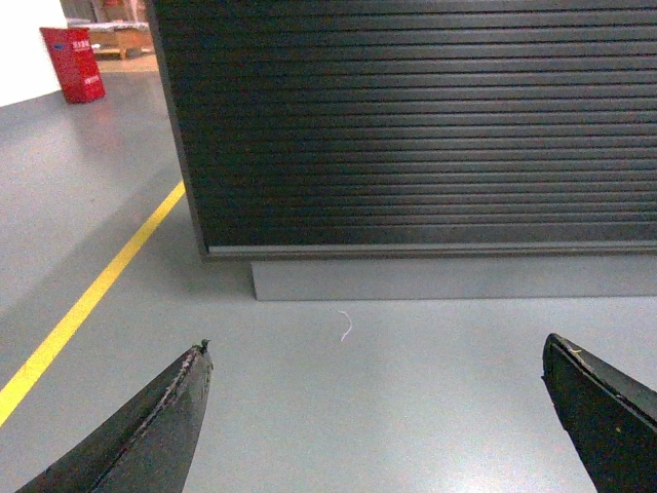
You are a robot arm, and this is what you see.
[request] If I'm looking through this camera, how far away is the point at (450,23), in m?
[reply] Close to 0.661 meters.
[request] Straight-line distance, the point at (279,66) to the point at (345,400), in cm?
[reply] That's roughly 63.4 centimeters.
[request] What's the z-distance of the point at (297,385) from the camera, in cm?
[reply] 87.0 centimeters from the camera.
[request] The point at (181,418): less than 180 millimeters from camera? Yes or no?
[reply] yes
